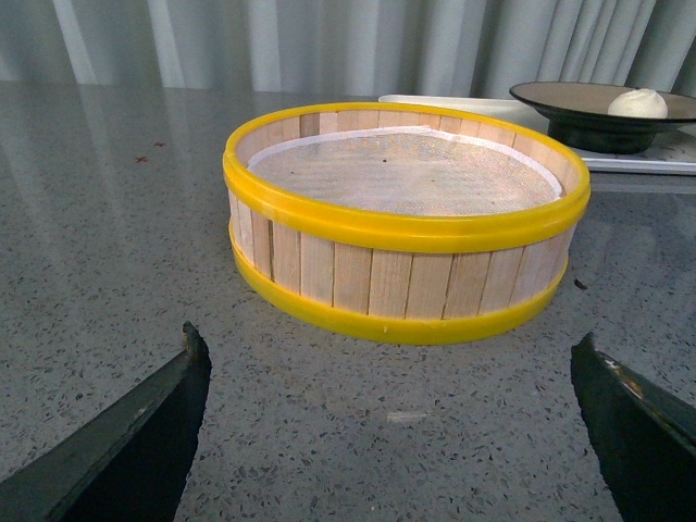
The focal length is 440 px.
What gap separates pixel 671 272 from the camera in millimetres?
281

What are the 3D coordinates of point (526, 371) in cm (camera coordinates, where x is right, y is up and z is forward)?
(8.3, -4.8, 19.9)

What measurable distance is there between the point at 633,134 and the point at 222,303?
434mm

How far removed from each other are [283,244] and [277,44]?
0.577m

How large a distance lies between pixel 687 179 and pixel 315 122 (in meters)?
0.387

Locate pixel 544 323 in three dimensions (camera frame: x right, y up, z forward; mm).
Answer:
(105, -30, 230)

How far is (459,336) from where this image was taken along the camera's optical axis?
0.690 feet

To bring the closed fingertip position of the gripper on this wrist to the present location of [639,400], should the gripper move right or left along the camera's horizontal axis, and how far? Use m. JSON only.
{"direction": "right", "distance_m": 0.044}

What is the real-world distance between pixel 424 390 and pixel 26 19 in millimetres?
836

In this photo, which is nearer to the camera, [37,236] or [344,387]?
[344,387]

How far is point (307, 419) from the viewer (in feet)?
0.562

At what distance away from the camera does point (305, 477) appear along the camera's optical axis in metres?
0.151

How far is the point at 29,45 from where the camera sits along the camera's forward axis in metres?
0.684

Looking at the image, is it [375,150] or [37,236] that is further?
[375,150]

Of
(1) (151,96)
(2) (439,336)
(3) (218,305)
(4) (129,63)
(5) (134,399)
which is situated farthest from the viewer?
(4) (129,63)

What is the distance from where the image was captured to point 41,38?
684mm

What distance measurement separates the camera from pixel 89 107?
1.919ft

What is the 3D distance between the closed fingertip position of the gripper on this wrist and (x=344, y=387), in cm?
9.1

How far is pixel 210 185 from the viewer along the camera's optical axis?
366mm

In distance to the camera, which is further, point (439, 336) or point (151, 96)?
point (151, 96)

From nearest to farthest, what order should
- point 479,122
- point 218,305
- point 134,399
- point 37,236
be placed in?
point 134,399
point 218,305
point 37,236
point 479,122

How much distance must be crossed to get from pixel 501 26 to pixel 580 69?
5.59 inches

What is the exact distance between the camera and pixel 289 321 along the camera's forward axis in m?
0.222

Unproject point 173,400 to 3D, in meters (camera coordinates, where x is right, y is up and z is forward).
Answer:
(-0.032, -0.025, 0.080)

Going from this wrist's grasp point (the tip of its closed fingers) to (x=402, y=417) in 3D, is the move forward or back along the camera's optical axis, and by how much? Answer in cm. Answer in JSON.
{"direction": "forward", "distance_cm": 7.3}

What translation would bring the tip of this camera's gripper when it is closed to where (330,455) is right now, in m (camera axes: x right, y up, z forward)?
(-0.015, -0.048, 0.057)

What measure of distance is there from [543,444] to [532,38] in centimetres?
66.6
